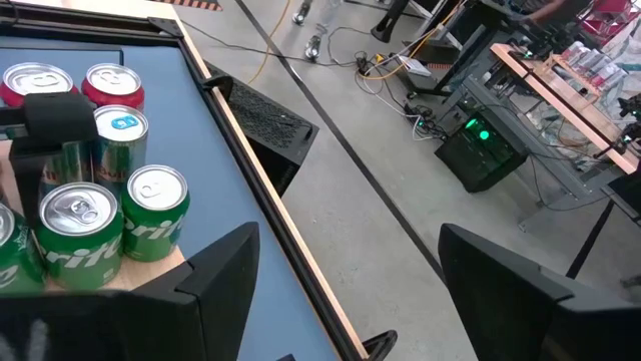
The point at [387, 75] lies at roughly 10.6 feet from the camera.
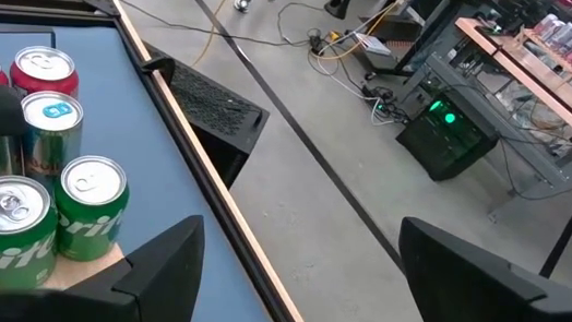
The point at [163, 18] lies at roughly 7.9 feet from the camera.
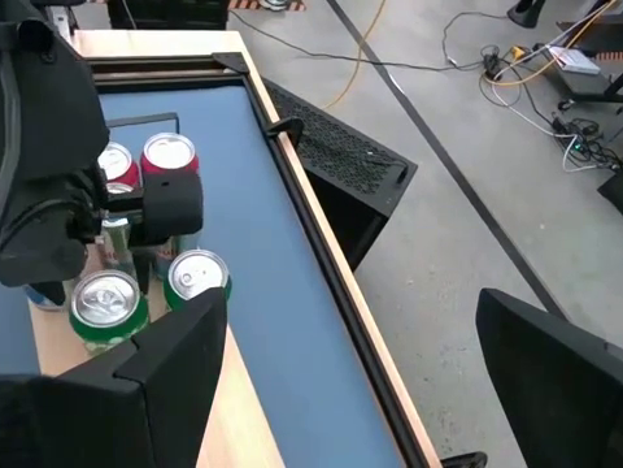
The point at [72, 31] lies at roughly 2.5 feet from the camera.
